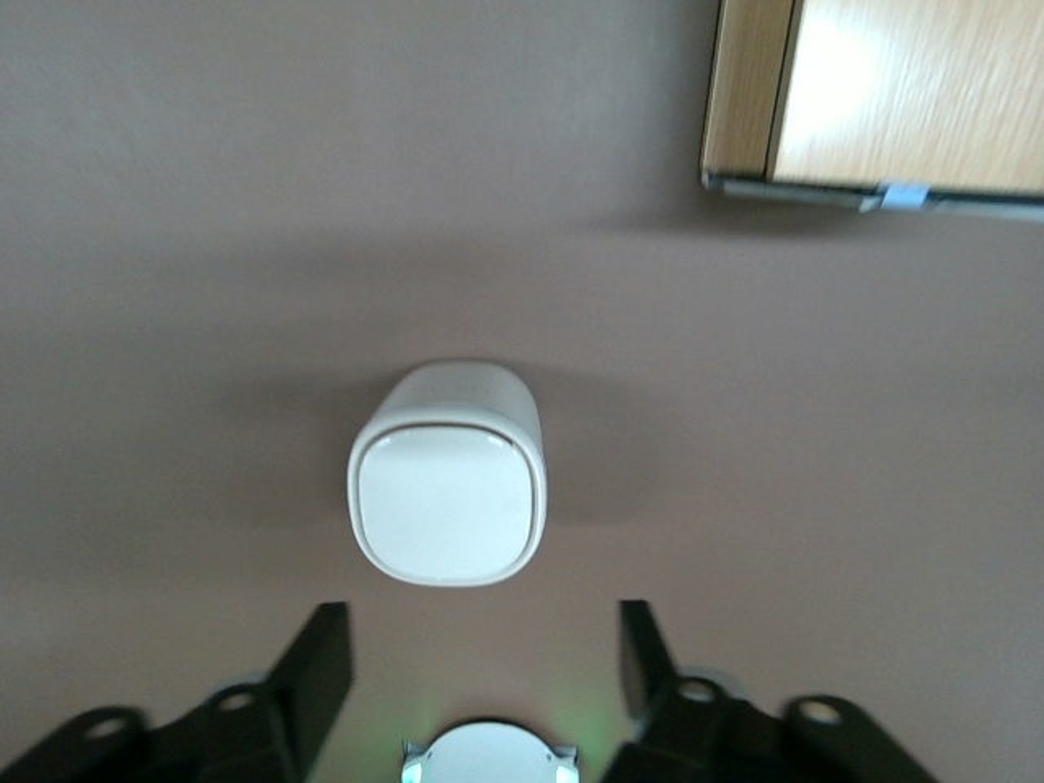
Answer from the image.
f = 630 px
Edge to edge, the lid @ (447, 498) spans 118 mm.
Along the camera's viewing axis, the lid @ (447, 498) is 419 mm out.
